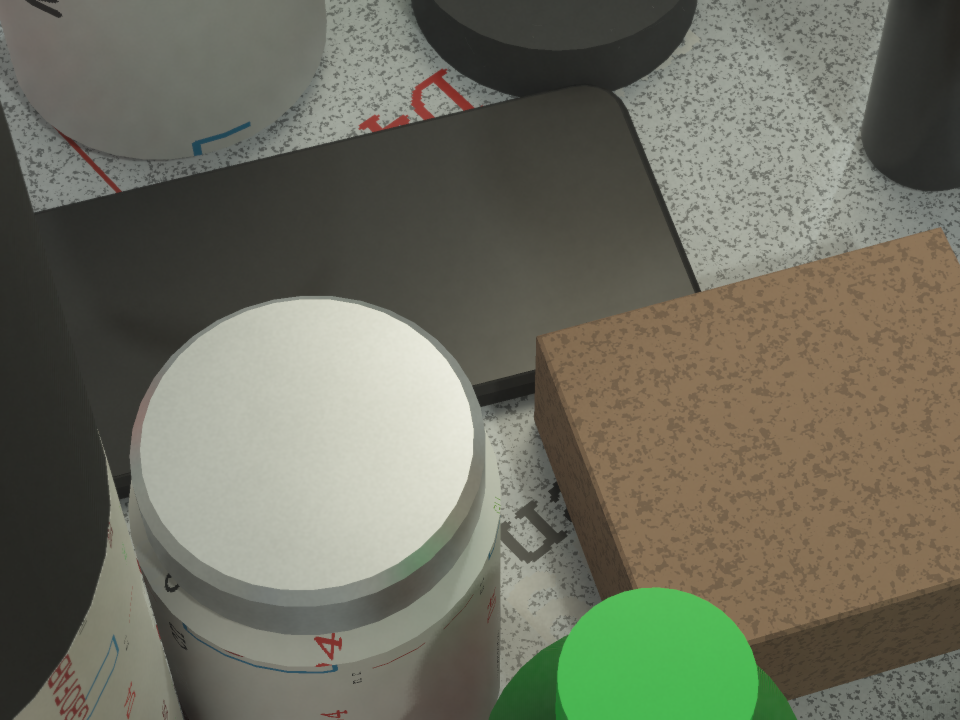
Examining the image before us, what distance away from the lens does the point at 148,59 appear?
514 millimetres

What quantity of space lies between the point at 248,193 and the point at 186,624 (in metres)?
0.160

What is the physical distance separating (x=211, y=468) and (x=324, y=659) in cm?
3.7

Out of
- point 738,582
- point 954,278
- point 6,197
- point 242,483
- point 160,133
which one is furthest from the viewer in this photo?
point 160,133

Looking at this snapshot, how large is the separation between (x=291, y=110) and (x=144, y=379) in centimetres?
8.4

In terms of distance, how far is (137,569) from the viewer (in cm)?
36.2

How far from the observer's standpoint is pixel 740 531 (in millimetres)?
461

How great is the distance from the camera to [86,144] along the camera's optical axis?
54.7 cm

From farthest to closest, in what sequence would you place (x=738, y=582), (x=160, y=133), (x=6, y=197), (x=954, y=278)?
(x=160, y=133), (x=954, y=278), (x=738, y=582), (x=6, y=197)

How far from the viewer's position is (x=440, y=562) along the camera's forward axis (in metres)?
0.392

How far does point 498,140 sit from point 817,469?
12.3cm

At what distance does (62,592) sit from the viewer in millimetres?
310

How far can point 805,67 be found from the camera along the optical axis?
1.857 feet

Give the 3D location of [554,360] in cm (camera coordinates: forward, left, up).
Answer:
(48.2, -1.5, 0.0)

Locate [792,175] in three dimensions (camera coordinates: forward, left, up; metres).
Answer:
(0.550, -0.073, 0.043)

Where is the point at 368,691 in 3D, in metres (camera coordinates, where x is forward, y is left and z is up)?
(0.409, 0.019, -0.057)

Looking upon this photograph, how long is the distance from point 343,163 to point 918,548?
165 mm

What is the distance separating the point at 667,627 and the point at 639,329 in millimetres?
136

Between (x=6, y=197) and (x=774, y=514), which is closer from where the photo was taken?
(x=6, y=197)

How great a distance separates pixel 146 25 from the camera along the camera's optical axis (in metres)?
0.504

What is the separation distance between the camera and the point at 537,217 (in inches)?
21.02

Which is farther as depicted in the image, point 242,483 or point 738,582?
point 738,582

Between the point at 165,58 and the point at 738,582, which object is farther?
the point at 165,58
